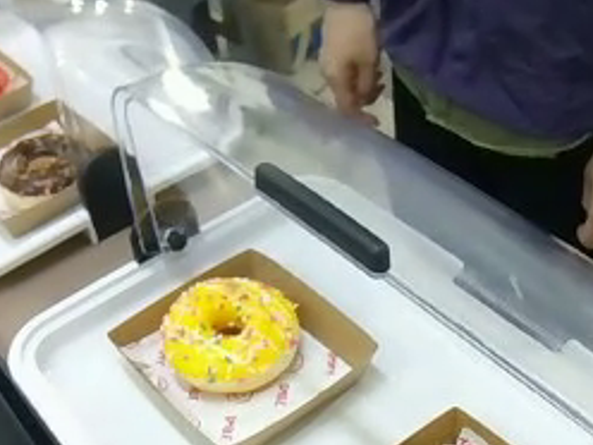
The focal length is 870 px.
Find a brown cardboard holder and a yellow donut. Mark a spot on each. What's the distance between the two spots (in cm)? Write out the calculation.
Brown cardboard holder: at (323, 321), depth ≈ 59.3 cm
Yellow donut: at (228, 328), depth ≈ 60.1 cm
Difference in the image plane ≈ 6.6 cm
Depth difference = 60.1 - 59.3 = 0.8 cm
Straight-line distance = √(difference in the image plane² + depth difference²) = √(6.6² + 0.8²) = 6.6 cm
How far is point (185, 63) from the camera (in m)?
0.573
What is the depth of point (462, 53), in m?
0.733
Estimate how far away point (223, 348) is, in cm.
56.4
